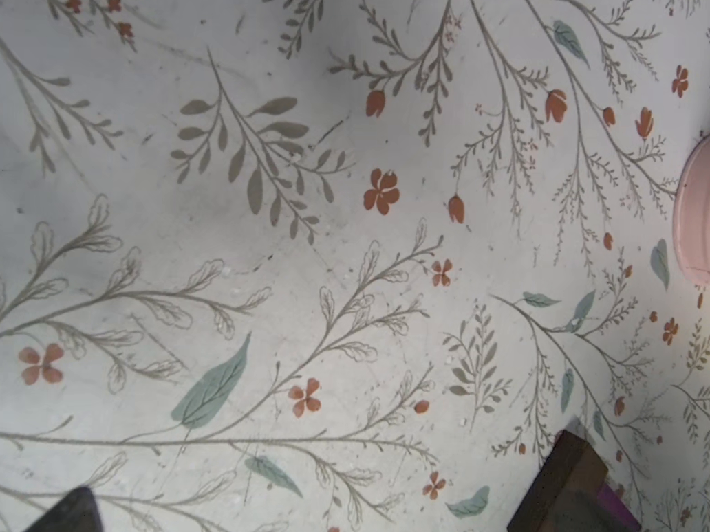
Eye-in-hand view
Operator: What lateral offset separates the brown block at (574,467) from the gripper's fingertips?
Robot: From here, 12.5 cm right.
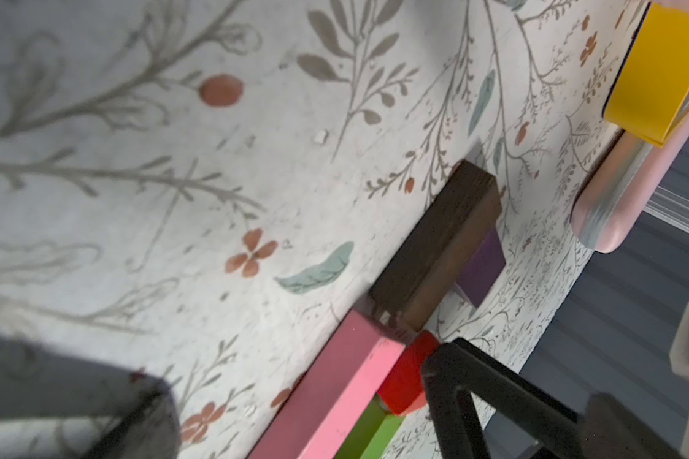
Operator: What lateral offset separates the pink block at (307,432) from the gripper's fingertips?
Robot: From here, 2.5 cm left.
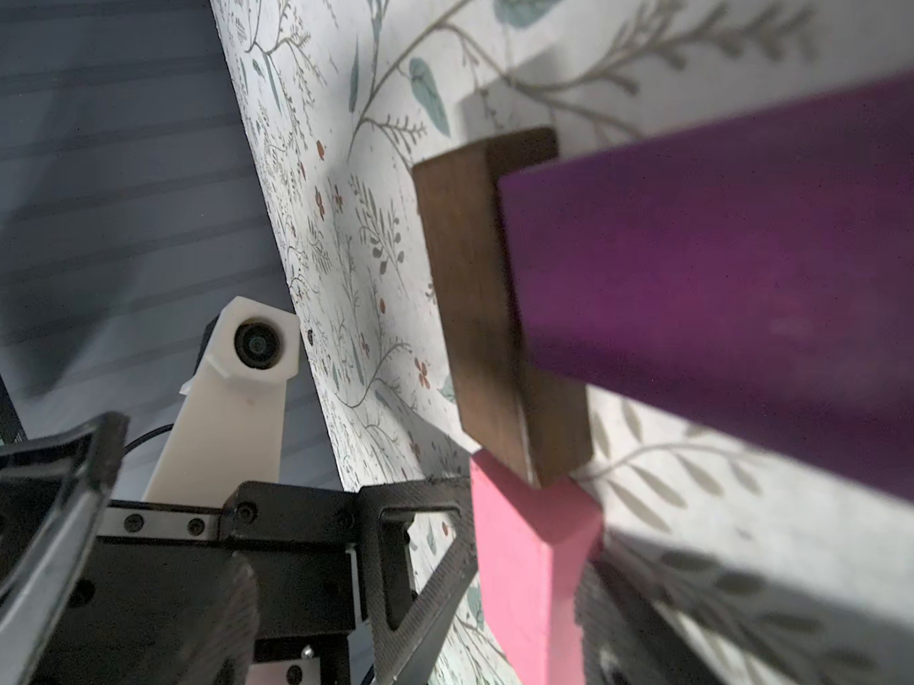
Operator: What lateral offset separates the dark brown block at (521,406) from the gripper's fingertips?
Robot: From here, 1.7 cm right.
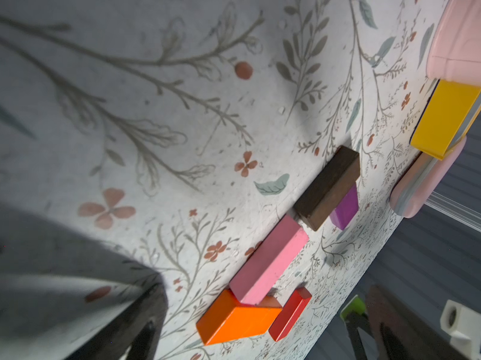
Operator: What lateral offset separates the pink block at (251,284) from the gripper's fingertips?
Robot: From here, 1.1 cm left.
